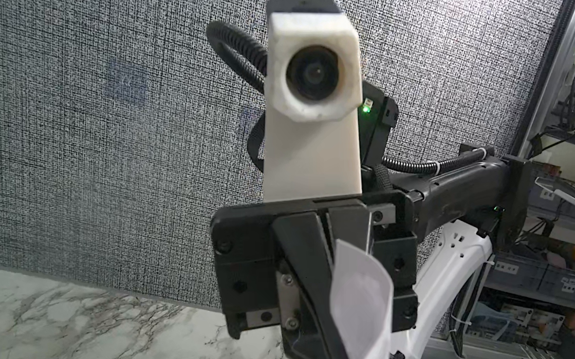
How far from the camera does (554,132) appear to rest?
572 mm

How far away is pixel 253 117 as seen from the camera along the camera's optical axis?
672 mm

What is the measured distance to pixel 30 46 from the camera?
0.68m

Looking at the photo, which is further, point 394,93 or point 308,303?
point 394,93

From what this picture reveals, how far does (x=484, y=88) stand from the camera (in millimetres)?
615

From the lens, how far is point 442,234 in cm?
43.2

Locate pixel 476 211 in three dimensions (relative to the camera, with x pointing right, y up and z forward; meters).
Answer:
(0.242, -0.037, 0.403)

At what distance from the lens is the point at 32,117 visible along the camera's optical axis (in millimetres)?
708

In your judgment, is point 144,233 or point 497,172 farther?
point 144,233

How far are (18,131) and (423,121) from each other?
0.72 m

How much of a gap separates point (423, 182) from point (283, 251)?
0.786ft

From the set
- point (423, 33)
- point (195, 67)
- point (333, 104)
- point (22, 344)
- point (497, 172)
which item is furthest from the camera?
point (195, 67)

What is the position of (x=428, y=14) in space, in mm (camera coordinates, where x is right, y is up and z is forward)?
(251, 270, 604)

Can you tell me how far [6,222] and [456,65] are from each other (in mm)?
881

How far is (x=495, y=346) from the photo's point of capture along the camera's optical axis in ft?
2.32

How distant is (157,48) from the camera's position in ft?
2.19

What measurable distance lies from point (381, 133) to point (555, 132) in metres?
0.53

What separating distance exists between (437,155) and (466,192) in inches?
11.80

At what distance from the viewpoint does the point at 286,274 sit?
139 mm

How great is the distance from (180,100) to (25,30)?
0.25 meters

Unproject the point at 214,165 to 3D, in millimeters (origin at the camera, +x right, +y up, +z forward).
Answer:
(-131, 20, 696)

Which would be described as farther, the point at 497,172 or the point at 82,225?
the point at 82,225

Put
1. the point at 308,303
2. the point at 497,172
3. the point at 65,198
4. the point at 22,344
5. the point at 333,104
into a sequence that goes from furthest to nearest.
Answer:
the point at 65,198, the point at 22,344, the point at 497,172, the point at 333,104, the point at 308,303
